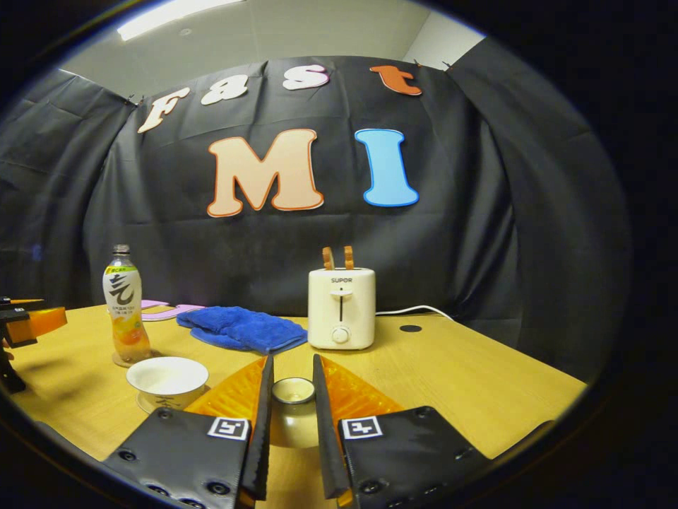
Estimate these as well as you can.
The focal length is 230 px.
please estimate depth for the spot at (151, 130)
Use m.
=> 0.64 m
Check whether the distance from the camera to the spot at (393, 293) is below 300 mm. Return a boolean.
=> False
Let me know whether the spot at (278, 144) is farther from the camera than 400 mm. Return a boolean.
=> True
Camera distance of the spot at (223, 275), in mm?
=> 708 mm
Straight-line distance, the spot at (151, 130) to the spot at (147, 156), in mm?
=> 185 mm
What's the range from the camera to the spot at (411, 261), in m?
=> 0.66 m
